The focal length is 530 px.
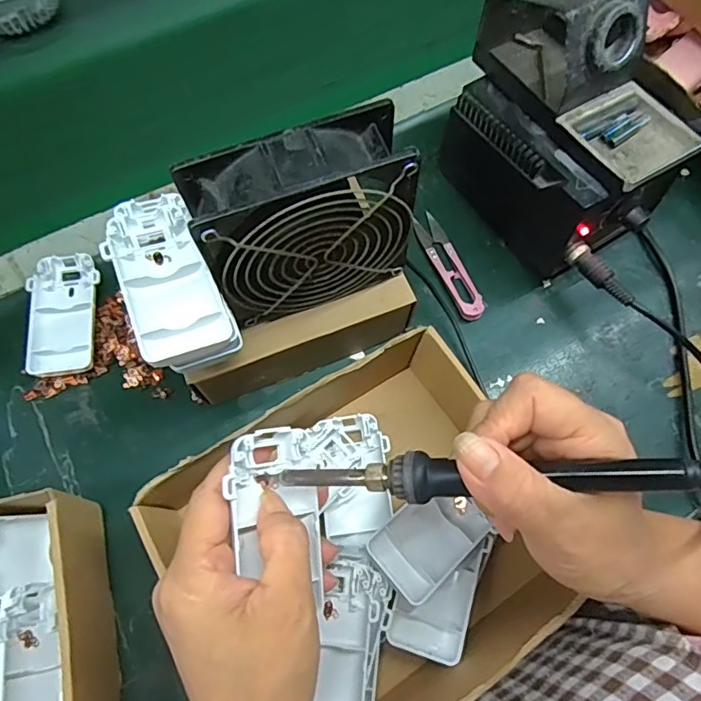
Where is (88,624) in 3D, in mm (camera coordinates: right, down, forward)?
(-146, 153, 296)

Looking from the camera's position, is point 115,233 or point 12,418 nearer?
point 115,233

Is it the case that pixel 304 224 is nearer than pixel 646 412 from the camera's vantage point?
Yes

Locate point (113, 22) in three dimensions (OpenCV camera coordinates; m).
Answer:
(-0.246, -0.341, 0.551)

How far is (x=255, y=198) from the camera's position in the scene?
257 millimetres

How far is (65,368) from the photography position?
0.38 meters

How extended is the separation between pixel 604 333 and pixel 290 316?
247 mm

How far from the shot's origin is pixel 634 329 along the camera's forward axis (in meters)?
0.41

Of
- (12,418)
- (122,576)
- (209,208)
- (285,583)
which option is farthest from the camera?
(12,418)

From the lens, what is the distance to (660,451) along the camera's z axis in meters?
0.39

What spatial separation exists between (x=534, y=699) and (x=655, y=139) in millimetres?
353

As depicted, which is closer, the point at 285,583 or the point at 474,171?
the point at 285,583

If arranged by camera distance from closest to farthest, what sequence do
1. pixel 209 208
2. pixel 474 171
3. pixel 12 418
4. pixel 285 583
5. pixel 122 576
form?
1. pixel 285 583
2. pixel 209 208
3. pixel 122 576
4. pixel 12 418
5. pixel 474 171

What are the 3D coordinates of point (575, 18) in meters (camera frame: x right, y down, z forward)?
(0.135, -0.200, 0.319)

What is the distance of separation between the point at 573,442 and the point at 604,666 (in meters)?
0.12

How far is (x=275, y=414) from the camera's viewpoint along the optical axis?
1.043 feet

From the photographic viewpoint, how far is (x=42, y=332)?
1.287 feet

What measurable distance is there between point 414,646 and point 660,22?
582 mm

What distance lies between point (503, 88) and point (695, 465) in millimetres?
300

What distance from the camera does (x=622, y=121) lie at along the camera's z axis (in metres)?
0.36

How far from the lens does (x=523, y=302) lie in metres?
0.43

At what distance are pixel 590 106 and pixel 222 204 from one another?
0.27 metres

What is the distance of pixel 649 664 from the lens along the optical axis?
242mm
